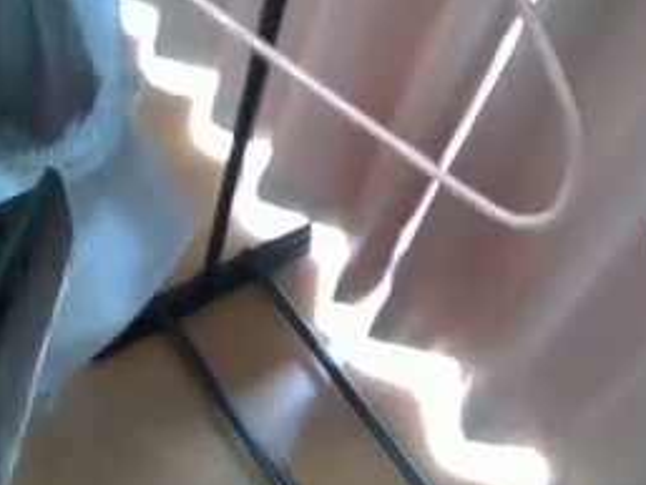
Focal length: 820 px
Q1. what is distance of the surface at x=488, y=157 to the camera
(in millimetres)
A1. 858

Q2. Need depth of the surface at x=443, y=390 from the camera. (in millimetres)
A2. 1140

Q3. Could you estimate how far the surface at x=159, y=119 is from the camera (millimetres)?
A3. 1284

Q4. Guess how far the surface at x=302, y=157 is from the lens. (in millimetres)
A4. 1117

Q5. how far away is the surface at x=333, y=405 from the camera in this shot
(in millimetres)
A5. 1124

